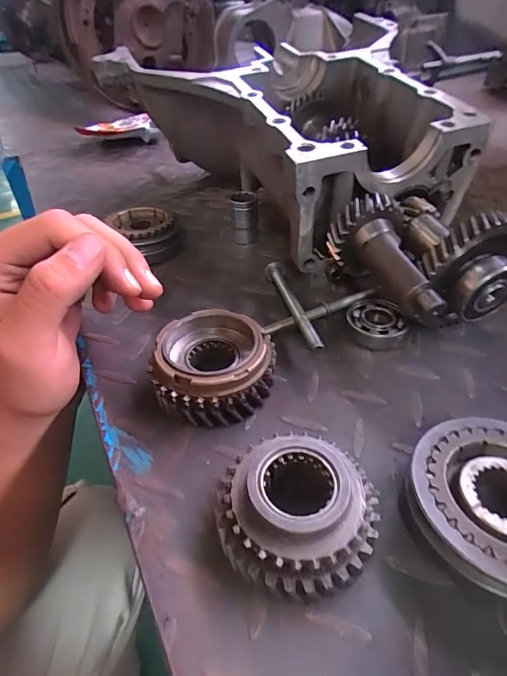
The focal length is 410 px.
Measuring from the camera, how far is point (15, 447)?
0.809 ft

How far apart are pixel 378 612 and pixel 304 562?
0.035 meters

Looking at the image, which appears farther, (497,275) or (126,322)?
(126,322)

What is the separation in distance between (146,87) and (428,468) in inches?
15.15

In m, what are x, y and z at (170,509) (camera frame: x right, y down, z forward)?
(-0.036, 0.074, 0.179)

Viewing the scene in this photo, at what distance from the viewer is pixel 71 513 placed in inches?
15.96

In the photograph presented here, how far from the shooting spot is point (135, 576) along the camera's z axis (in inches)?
16.49

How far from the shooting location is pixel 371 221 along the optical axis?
24.8 cm

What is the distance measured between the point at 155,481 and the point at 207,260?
0.206 meters

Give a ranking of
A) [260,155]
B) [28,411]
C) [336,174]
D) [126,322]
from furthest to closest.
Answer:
[260,155]
[126,322]
[336,174]
[28,411]

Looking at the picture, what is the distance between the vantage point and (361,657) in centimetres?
13.7

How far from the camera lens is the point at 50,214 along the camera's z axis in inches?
7.80

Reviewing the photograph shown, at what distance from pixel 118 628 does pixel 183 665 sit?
344 mm

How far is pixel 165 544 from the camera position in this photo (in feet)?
0.547

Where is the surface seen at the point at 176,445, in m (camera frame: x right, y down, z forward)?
(-0.038, 0.053, 0.204)

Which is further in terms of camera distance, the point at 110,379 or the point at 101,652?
the point at 101,652

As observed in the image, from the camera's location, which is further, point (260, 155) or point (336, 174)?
point (260, 155)

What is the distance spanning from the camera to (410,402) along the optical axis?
22.1cm

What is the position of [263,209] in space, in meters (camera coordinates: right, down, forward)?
(0.009, -0.114, 0.368)

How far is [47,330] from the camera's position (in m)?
0.187

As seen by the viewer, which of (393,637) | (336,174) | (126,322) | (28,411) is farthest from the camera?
(126,322)

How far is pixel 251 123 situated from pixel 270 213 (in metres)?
0.079

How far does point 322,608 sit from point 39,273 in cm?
17.6
